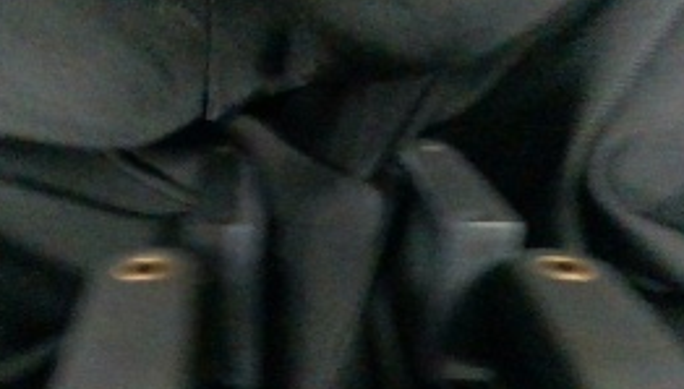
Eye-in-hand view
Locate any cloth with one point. (325, 278)
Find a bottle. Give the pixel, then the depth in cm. I can't see the bottle here.
